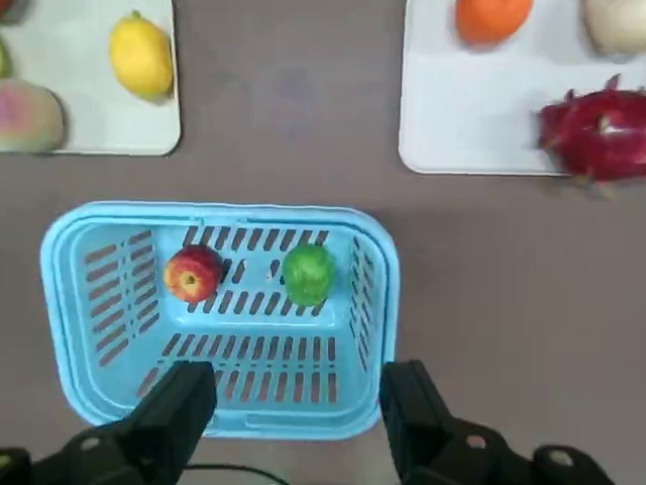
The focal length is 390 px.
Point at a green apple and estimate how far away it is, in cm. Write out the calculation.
Pixel: (308, 274)
Opposite edges: (308, 244), (308, 306)
Size in the image = 306 − 244 = 62 px
True size ≈ 7.6 cm
Distance from the camera = focal length × true size ÷ size in the image = 390 × 7.6 ÷ 62 = 47.8 cm
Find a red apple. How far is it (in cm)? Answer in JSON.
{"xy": [194, 274], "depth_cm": 47.1}
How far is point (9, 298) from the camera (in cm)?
54.1
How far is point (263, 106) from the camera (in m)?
0.476
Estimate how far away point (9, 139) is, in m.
0.428
